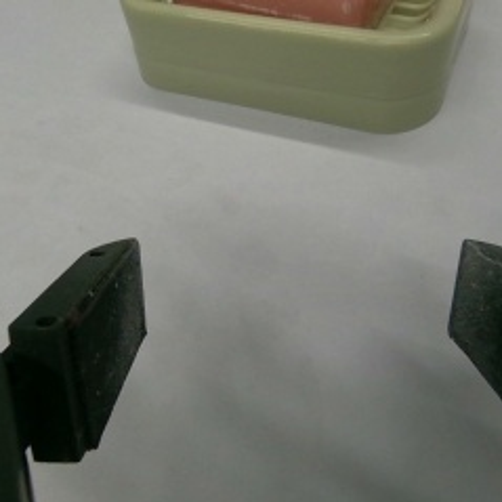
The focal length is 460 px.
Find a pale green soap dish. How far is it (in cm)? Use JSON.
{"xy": [353, 78], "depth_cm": 14.4}
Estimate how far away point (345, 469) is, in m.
0.102
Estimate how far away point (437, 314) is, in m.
0.120
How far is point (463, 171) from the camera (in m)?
0.144
